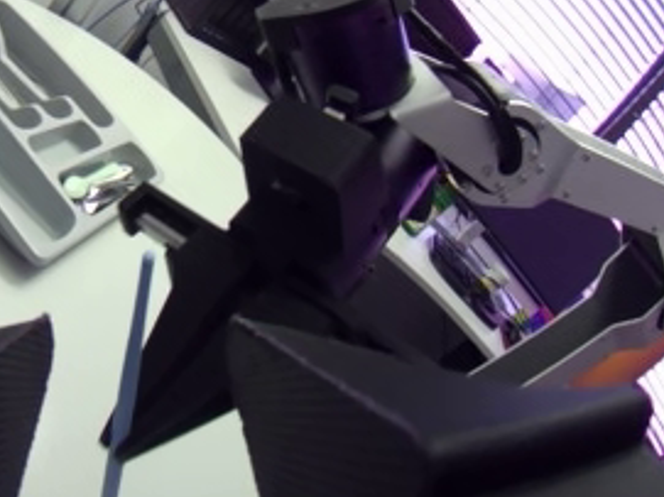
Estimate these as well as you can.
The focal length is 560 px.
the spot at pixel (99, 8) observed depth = 53.6 in
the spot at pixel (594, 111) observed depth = 90.3 in
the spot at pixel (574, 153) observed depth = 10.7 in
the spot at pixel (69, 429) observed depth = 15.1 in
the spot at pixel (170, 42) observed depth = 52.5 in
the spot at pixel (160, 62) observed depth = 54.3 in
